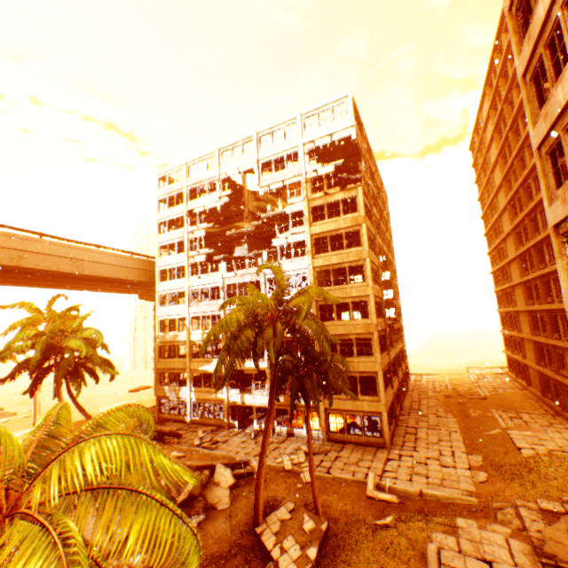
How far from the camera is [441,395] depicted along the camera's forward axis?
3412cm

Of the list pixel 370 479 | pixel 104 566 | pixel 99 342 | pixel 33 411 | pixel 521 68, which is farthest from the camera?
pixel 33 411

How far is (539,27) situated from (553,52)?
1983 mm

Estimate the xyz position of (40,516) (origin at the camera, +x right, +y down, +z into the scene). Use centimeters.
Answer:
(-309, 295, 361)

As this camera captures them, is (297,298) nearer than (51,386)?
Yes

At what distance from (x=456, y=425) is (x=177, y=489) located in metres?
23.0

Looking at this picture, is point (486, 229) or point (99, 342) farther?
point (486, 229)

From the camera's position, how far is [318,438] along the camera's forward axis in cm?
2386

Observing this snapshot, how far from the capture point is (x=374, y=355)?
22484 millimetres

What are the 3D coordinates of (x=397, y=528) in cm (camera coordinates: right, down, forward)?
(485, 1049, 1218)

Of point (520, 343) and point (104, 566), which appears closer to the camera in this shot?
point (104, 566)

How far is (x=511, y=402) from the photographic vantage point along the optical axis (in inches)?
1142

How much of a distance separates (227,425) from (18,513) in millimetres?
25891

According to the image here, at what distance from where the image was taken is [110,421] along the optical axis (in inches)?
223

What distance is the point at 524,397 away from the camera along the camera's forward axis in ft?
101

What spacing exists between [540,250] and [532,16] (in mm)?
23377

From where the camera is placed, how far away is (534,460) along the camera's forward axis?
670 inches

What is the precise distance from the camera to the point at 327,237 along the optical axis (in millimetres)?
25203

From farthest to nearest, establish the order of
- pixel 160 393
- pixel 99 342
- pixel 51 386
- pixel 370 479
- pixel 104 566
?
pixel 51 386
pixel 160 393
pixel 99 342
pixel 370 479
pixel 104 566

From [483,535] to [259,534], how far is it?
369 inches

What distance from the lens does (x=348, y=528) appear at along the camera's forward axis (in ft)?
43.8

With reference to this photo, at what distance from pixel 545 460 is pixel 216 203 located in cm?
3338

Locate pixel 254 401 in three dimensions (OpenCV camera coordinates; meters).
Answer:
(-2.81, 11.10, 26.81)
